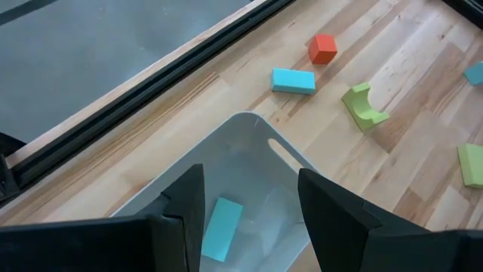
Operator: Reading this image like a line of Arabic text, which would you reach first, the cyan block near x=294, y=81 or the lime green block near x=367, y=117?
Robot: the lime green block
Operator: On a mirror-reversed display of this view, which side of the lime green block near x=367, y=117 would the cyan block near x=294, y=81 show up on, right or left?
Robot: right
